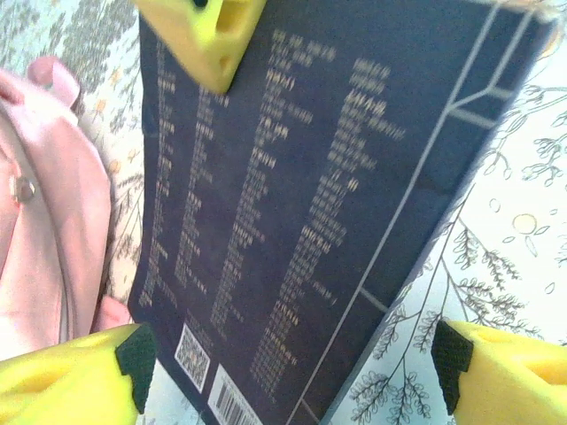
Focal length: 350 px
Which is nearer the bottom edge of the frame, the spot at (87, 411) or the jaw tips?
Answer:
The spot at (87, 411).
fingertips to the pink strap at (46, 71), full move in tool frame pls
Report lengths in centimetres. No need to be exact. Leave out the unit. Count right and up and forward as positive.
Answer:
(-22, 5, 27)
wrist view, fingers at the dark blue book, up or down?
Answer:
up
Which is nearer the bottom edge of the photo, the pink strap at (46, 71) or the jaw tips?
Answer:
The jaw tips.
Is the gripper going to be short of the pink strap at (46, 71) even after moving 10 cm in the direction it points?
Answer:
Yes.
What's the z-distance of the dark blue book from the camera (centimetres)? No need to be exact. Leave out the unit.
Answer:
10
